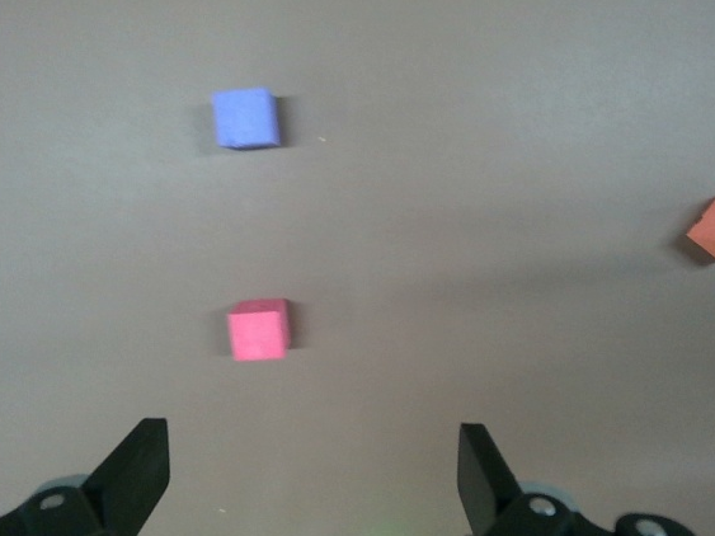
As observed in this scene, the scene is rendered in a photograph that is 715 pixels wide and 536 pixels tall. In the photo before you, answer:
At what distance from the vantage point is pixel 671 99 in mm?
603

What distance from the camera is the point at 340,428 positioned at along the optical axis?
2.209ft

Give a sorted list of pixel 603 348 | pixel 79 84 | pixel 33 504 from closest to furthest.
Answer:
pixel 33 504 < pixel 79 84 < pixel 603 348

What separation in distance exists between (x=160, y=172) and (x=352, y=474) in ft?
1.568

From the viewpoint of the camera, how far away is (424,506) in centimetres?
69.9

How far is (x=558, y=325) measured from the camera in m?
0.654

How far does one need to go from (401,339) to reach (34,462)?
0.537 metres

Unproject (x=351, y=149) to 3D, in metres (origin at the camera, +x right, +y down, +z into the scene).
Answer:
(-0.008, -0.146, 0.602)

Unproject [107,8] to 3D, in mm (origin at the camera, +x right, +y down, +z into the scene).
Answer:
(-293, -304, 562)

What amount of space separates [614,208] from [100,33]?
2.172ft

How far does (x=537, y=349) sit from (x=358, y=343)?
0.783ft

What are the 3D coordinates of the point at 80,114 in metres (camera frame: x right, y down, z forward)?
(-0.336, -0.186, 0.584)

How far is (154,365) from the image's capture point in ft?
2.126

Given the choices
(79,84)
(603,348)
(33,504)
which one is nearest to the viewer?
(33,504)

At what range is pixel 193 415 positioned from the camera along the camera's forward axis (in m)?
0.663

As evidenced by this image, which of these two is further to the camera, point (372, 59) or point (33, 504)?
point (372, 59)

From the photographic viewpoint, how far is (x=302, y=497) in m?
0.692

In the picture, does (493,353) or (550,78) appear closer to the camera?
(550,78)

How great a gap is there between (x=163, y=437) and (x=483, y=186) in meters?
0.536

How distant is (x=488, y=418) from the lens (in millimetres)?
676

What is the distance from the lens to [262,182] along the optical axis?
607 millimetres

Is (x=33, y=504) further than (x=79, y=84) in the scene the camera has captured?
No

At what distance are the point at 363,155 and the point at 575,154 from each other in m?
0.263
